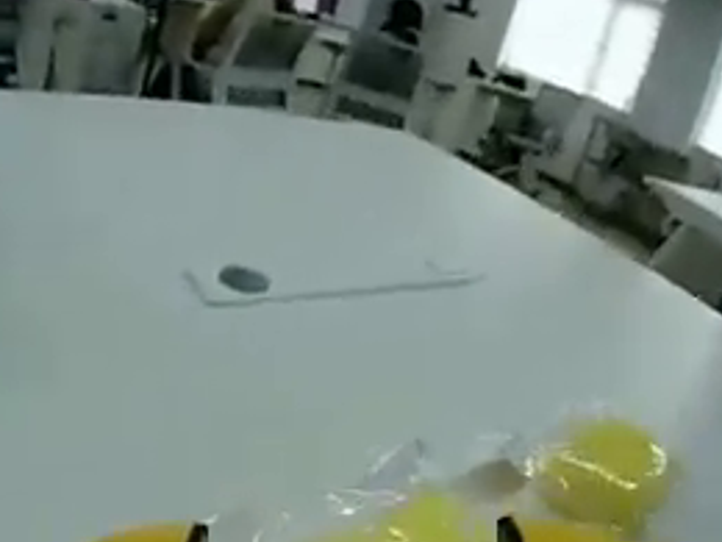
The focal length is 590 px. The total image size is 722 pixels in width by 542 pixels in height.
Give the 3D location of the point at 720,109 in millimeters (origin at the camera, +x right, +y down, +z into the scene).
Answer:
(3042, -1333, 4162)

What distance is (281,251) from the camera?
0.53 metres

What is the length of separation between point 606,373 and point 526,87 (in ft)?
16.26

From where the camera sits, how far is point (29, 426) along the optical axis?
0.26 metres

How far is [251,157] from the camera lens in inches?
30.48

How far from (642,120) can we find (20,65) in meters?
4.78

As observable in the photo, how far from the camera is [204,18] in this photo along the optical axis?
8.433 feet

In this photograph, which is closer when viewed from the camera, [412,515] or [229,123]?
[412,515]

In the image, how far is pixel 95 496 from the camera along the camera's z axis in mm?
237

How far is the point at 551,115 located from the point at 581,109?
40.7cm

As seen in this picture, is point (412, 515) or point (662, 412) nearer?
point (412, 515)

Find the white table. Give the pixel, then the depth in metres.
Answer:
(9, 393), 0.271 metres

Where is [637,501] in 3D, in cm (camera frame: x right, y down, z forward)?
(15.9, 13.3, 29.3)

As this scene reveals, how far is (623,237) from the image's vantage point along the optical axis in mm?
4376

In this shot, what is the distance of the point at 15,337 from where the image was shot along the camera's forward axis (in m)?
0.31

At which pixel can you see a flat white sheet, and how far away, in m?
[331, 273], 0.520 m

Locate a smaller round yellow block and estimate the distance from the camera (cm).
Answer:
(606, 473), 30.2 cm

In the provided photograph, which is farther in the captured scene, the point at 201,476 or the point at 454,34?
the point at 454,34

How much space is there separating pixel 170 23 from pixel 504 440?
134.24 inches

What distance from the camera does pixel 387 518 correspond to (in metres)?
0.23
